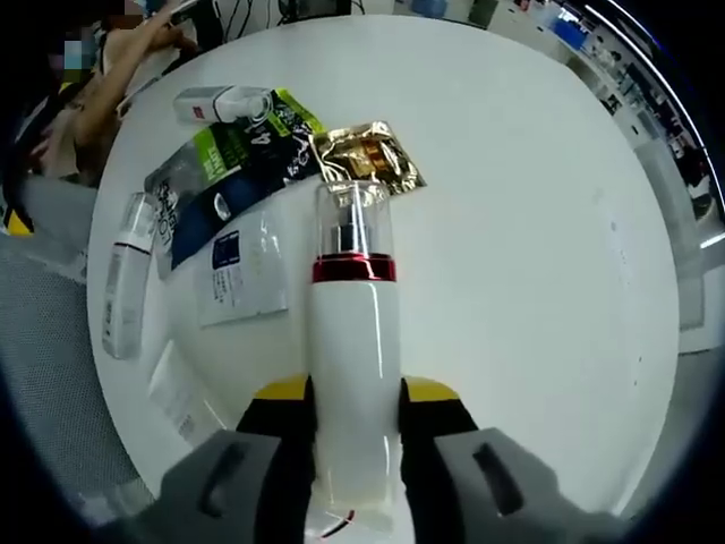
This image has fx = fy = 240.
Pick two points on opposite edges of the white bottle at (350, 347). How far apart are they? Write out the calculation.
Real size ≈ 3.7 cm
Edges: (310, 348), (399, 346)
Size in pixels = √((399 − 310)² + (348 − 346)²) = 89 px
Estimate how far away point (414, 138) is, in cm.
15.6
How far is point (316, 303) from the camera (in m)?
0.096
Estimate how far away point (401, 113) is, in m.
0.162
